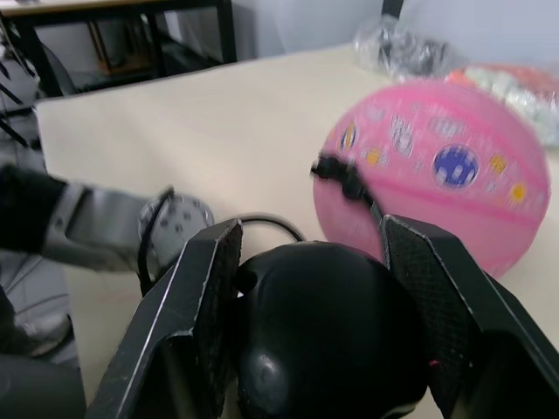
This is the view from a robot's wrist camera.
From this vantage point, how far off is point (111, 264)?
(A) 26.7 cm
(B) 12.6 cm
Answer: (A)
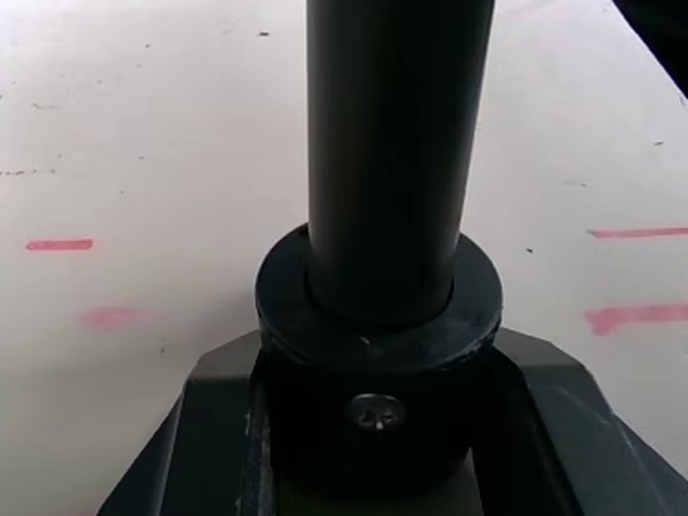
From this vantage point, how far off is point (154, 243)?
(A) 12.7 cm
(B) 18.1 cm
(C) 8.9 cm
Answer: (A)
